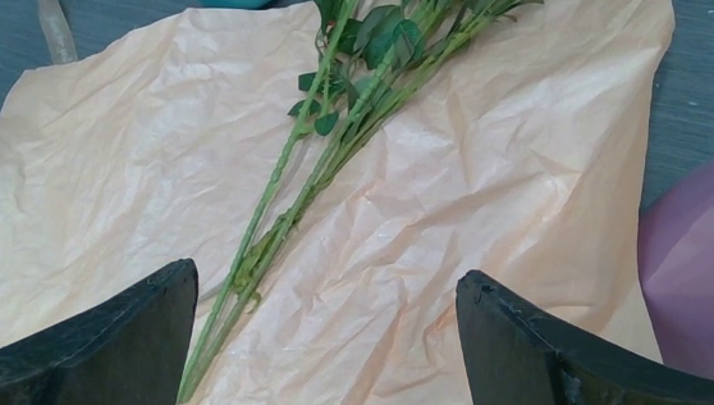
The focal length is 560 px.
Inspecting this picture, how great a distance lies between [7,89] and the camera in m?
0.520

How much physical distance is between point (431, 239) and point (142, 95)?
0.265 m

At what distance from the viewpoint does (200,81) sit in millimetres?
426

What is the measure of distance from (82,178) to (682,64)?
0.424 metres

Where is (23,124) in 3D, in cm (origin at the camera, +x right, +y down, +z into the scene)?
(-29.9, -6.9, 48.2)

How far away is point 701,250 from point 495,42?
0.215 meters

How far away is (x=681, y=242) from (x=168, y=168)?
0.331 metres

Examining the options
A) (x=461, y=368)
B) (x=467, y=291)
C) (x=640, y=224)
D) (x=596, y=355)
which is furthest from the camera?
(x=461, y=368)

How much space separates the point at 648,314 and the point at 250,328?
0.721 ft

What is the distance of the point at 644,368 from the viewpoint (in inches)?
3.30

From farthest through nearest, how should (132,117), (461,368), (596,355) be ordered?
(132,117), (461,368), (596,355)

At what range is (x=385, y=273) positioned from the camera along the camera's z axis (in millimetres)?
317

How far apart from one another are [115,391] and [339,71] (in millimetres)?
316

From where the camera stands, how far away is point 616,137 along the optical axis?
0.277m

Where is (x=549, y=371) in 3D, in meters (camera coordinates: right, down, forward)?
(0.030, 0.027, 0.088)

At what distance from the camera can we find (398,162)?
0.350m

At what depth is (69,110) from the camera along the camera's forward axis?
47.2cm

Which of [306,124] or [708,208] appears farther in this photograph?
[306,124]

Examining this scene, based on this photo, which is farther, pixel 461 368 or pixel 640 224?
pixel 461 368

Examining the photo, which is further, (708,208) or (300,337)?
(300,337)

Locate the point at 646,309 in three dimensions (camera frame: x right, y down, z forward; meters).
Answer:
(0.104, 0.038, 0.201)

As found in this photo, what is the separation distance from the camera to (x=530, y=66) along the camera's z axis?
0.340 m

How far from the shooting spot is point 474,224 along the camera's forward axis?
0.306 metres
